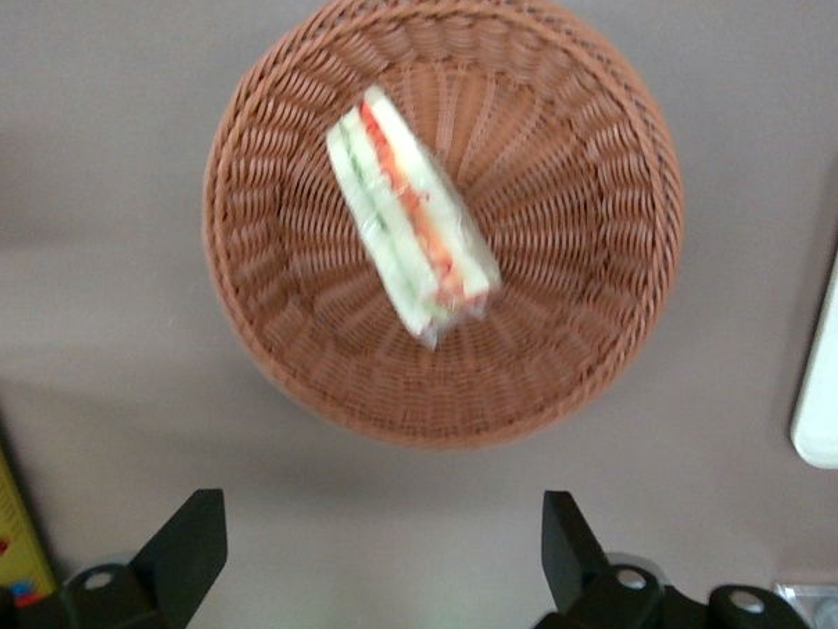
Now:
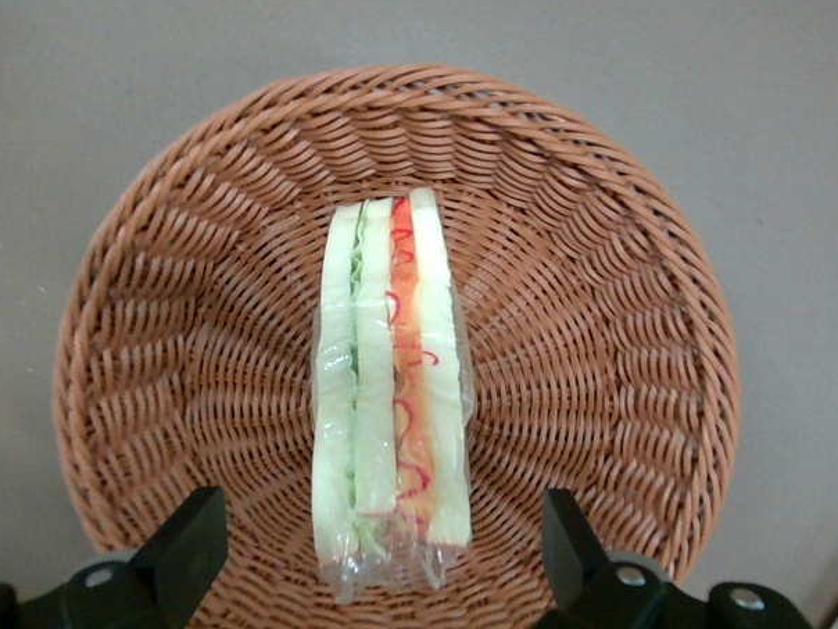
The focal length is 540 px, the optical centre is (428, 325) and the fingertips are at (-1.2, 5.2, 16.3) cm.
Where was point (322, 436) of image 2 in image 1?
[383, 272]
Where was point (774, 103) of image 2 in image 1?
out of view
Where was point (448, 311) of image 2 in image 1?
[422, 163]
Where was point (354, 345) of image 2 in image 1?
[377, 213]
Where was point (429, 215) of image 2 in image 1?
[383, 105]
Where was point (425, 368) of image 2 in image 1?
[423, 205]
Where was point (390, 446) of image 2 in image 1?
[422, 258]
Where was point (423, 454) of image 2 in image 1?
[443, 253]
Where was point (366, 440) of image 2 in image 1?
[408, 262]
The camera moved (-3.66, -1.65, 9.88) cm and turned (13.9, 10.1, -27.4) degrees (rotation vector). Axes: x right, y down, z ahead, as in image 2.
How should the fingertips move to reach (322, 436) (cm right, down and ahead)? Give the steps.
Match in image 1: (383, 272)
Lens distortion: small
Without the rotation = (383, 272) rotated by (-13.9, -10.1, 27.4) degrees = (287, 361)
Shift in y = 361 - 436 = -75 px
Pixels from centre = 361 - 325 = 36 px
Depth = (focal length * move down - pixels from centre * move ahead) / shift = (540 * (-1.65) - 36 * 9.88) / (-75) = (-891 - 355.68) / (-75) = -1246.68 / (-75) = 16.6 cm
Right of the camera = (x - centre x) * depth / focal length = (322 - 428) * 16.6 / 540 = -3.3 cm
Down from the camera = (y - centre y) * depth / focal length = (436 - 325) * 16.6 / 540 = 3.4 cm
From the fingertips = (right, down, depth) - fingertips = (-3.3, 3.4, 16.6) - (-1.2, 5.2, 16.3) = (-2.1, -1.8, 0.3) cm
Would the fingertips close on that exact spot? maybe
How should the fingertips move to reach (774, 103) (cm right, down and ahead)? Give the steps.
Match in image 1: out of view, so can't triangulate
Depth by eye ≈ 26.4 cm
Right of the camera ≈ 17.1 cm
Down from the camera ≈ -11.0 cm
From the fingertips = (right, down, depth) - fingertips = (17.1, -11.0, 26.4) - (-1.2, 5.2, 16.3) = (18.3, -16.2, 10.1) cm
Would the fingertips close on that exact spot? no
